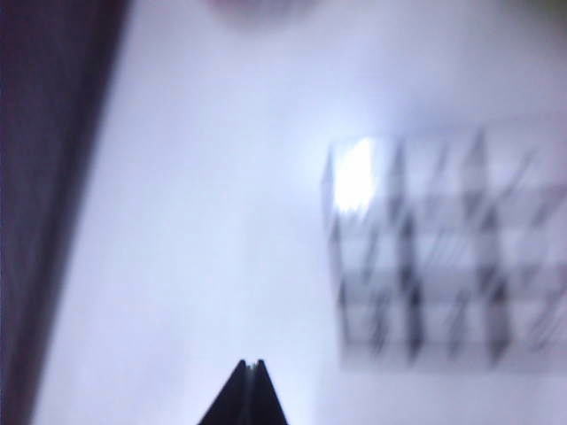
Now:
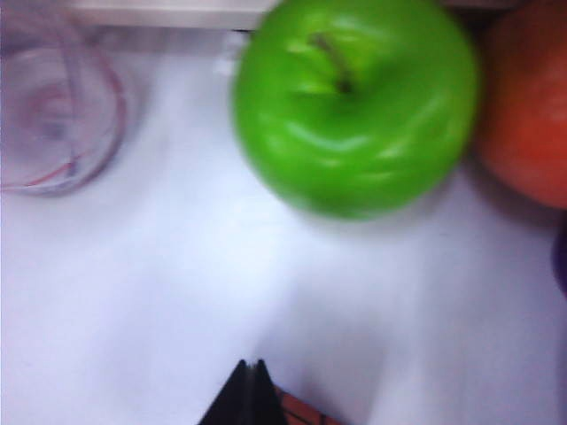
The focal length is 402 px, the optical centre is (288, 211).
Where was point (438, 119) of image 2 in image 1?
out of view
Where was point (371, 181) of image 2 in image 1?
out of view
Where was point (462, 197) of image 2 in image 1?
out of view
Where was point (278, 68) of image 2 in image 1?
out of view
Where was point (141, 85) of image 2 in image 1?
out of view
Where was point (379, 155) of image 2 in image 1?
out of view
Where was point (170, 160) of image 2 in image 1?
out of view
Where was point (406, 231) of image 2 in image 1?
out of view
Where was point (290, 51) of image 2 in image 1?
out of view
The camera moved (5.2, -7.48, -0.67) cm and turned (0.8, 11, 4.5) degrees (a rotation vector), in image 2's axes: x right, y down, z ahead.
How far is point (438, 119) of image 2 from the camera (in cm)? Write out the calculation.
Match in image 1: out of view, so can't triangulate
Depth ≈ 11.3 cm
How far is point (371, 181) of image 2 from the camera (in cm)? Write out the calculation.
Match in image 1: out of view, so can't triangulate
Depth ≈ 11.6 cm
